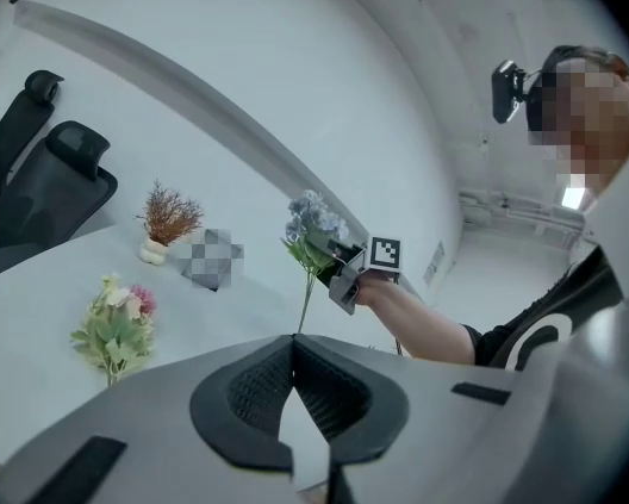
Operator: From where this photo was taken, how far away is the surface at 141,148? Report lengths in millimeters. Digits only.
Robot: 553
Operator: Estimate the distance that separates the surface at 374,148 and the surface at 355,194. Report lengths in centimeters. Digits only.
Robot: 37.9
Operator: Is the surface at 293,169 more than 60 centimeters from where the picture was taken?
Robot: Yes.
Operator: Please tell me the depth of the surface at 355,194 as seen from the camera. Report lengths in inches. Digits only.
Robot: 44.6
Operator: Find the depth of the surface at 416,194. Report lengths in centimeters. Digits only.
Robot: 154.6
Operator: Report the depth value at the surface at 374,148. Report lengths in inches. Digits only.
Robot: 44.6
